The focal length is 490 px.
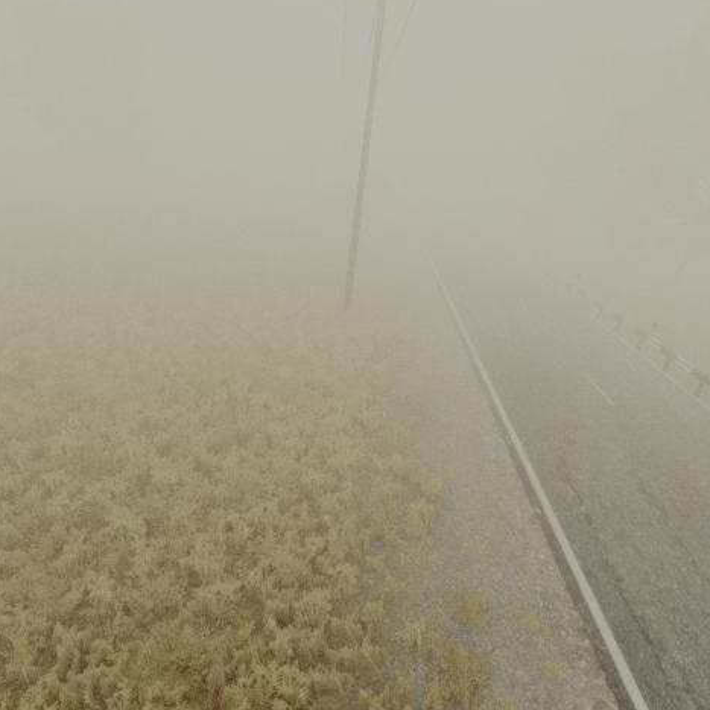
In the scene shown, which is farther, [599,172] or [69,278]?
[599,172]

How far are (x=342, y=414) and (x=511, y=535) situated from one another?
464 cm

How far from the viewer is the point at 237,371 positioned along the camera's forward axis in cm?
1375

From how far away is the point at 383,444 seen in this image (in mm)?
11241

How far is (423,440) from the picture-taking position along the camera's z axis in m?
12.1

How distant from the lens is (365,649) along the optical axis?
22.3 ft

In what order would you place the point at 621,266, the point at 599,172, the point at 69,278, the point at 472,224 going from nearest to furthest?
the point at 69,278
the point at 621,266
the point at 599,172
the point at 472,224

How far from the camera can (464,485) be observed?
10.7 m

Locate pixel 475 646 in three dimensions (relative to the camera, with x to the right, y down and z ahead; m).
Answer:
(1.76, 4.22, 7.39)

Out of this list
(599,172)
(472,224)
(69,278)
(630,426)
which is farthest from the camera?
(472,224)

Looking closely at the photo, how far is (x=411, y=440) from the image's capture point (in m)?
12.1

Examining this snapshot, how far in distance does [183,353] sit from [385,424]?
6.27 meters

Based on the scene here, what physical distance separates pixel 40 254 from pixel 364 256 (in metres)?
16.5

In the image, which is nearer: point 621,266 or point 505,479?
point 505,479

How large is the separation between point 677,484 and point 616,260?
33.7 m

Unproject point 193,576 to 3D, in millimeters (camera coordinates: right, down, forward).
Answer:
(-2562, 3506, 8041)

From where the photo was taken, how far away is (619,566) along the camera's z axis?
29.2 ft
